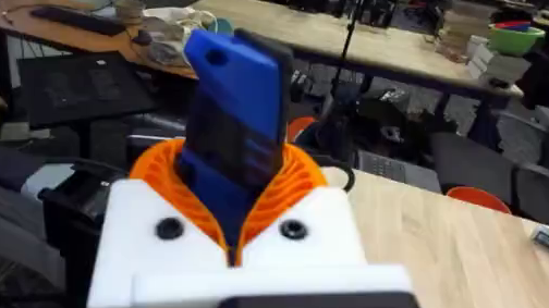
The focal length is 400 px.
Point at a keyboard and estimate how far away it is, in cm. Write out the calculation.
Position in the image: (72, 17)
Edge pixels: (37, 8), (123, 31)
Size in pixels = √((123 - 37)² + (31 - 8)²) = 89 px
True size ≈ 40.3 cm
Depth = focal length × true size / size in pixels = 400 × 40.3 / 89 = 181.1 cm
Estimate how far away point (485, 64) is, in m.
2.10
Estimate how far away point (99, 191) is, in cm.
37.1
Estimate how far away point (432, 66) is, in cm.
221.9
